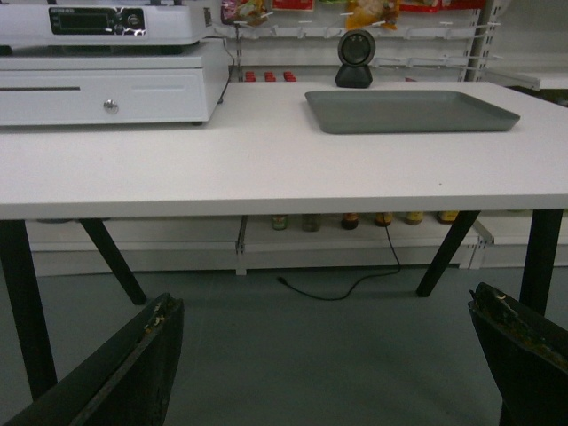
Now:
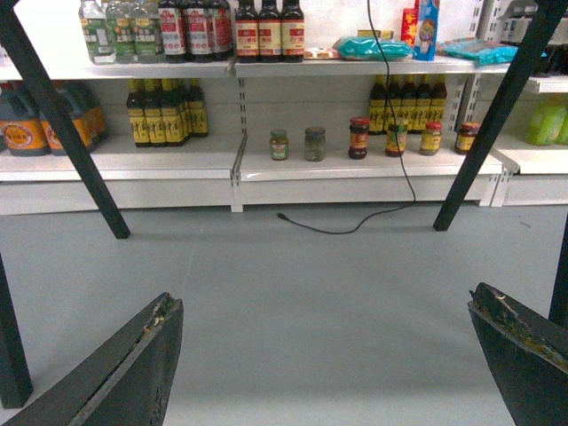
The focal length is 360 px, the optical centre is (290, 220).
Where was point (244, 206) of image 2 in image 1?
[247, 270]
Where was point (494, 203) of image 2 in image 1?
[473, 266]
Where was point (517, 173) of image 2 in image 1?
[492, 243]
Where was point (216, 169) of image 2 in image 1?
[222, 242]
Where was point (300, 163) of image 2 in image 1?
[298, 234]
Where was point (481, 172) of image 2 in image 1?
[460, 243]
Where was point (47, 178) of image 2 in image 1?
[70, 248]
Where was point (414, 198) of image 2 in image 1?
[399, 263]
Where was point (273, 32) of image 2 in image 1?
hidden
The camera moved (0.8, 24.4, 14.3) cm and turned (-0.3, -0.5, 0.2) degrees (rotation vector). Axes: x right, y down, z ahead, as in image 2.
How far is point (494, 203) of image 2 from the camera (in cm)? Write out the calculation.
Same point in image 1: (473, 266)
Lens distortion: small
Corrected for the turn = (473, 266) rotated by (0.3, 0.5, -0.2) degrees = (477, 264)
Disparity in y = 264 - 203 = 61 px
Pixels from centre = 264 - 220 = 44 px
Depth = (focal length * move down - pixels from centre * move ahead) / disparity = (360 * 24.4 - 44 * 14.3) / 61 = (8784 - 629.2) / 61 = 8154.8 / 61 = 133.7 cm
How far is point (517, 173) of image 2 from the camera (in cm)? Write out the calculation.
Same point in image 1: (492, 243)
Lens distortion: small
Corrected for the turn = (492, 243) rotated by (0.3, 0.5, -0.2) degrees = (496, 241)
Disparity in y = 241 - 173 = 68 px
Pixels from centre = 241 - 220 = 21 px
Depth = (focal length * move down - pixels from centre * move ahead) / disparity = (360 * 24.4 - 21 * 14.3) / 68 = (8784 - 300.3) / 68 = 8483.7 / 68 = 124.8 cm
